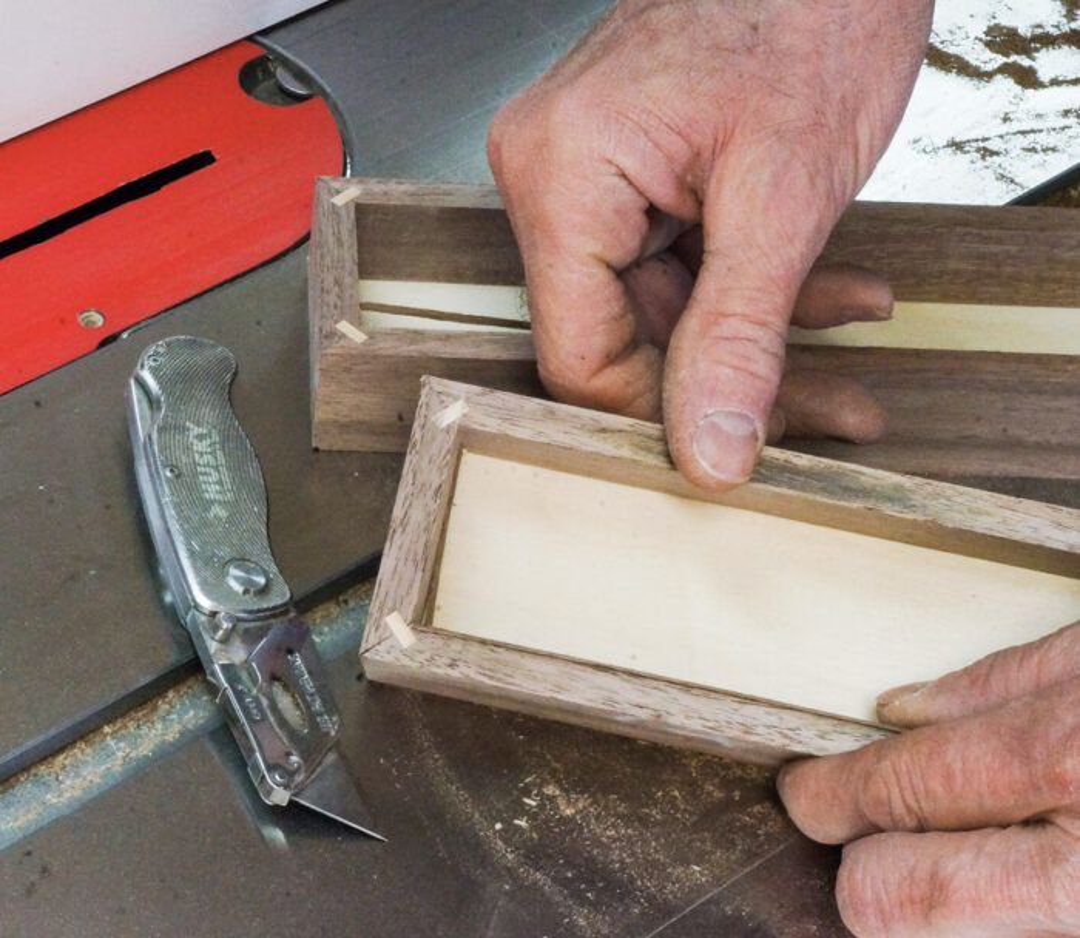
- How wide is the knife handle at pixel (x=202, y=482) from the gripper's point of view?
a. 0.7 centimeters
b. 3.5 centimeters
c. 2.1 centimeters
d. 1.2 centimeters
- b.
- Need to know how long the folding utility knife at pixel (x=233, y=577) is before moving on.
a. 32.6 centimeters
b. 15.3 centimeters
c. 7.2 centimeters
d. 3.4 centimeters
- b.
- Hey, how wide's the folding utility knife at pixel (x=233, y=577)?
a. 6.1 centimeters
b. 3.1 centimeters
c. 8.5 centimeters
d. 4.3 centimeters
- b.
